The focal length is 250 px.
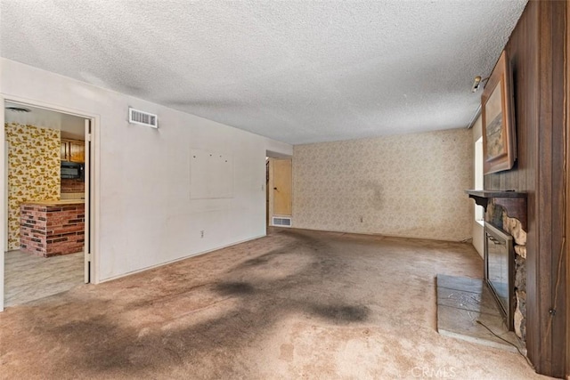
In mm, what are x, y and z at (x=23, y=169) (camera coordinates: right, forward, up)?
(-5041, 4914, 395)

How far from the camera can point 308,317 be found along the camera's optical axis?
229 centimetres

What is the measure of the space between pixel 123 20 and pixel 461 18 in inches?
98.0

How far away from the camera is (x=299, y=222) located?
7.45 m

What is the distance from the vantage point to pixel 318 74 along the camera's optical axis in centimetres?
281

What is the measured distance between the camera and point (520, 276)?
75.9 inches

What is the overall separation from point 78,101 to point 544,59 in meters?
4.24

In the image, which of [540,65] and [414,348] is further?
[414,348]

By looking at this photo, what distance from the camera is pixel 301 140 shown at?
6.74m

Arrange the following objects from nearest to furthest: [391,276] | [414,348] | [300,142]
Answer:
1. [414,348]
2. [391,276]
3. [300,142]

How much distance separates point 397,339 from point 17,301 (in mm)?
3661

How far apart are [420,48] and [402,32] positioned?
0.38m

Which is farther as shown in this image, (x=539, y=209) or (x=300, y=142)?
(x=300, y=142)

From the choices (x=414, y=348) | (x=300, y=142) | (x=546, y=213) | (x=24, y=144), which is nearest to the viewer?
(x=546, y=213)

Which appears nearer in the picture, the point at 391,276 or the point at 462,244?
the point at 391,276

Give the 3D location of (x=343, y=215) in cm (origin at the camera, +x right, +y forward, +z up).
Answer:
(156, 680, -69)

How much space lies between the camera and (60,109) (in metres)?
2.83

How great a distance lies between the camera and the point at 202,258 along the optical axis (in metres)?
4.22

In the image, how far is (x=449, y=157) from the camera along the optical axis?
18.3 ft

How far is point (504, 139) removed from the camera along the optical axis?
2.01 meters

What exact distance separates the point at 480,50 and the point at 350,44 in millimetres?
1230

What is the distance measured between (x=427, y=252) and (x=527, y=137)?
11.0 feet

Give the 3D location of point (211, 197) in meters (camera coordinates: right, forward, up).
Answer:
(-1.37, 4.75, -0.13)
